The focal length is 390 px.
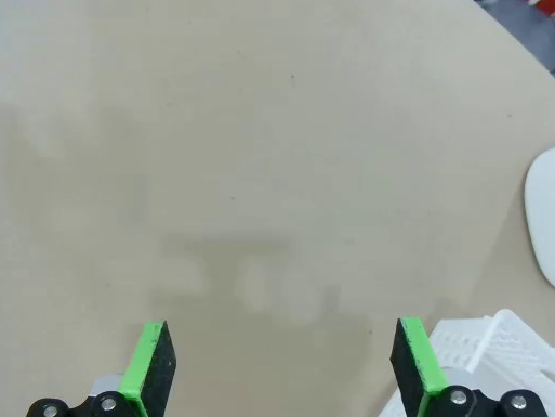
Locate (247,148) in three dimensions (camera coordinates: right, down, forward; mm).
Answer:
(-20, -39, 258)

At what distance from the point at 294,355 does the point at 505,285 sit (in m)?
0.177

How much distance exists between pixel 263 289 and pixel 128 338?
0.093 m

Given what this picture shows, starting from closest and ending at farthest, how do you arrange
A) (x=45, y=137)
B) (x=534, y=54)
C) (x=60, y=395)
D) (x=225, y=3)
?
1. (x=60, y=395)
2. (x=45, y=137)
3. (x=225, y=3)
4. (x=534, y=54)

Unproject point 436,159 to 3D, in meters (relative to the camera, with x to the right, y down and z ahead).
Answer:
(0.120, -0.037, 0.279)

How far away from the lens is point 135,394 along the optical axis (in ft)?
0.303

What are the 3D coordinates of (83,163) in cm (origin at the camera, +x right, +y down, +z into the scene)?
(-13.0, -3.1, 24.1)

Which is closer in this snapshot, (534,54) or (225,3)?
(225,3)

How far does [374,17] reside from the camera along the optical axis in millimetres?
292

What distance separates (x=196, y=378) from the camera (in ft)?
0.756

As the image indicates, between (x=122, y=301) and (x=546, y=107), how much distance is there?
1.311 feet

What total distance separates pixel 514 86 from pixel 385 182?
0.176 meters

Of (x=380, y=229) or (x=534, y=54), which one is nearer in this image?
(x=380, y=229)

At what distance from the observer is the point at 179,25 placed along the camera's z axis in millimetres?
266

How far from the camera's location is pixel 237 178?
0.835 ft

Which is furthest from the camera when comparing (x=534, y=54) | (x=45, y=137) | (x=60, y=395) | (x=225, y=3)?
(x=534, y=54)

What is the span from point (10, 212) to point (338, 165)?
0.231 m

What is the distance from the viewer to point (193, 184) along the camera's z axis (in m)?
0.249

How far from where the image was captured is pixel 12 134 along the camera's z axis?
235mm

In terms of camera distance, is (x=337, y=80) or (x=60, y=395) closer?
(x=60, y=395)

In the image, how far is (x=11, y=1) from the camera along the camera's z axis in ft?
0.817

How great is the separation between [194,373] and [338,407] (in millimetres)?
99

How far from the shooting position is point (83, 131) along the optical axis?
24.4cm
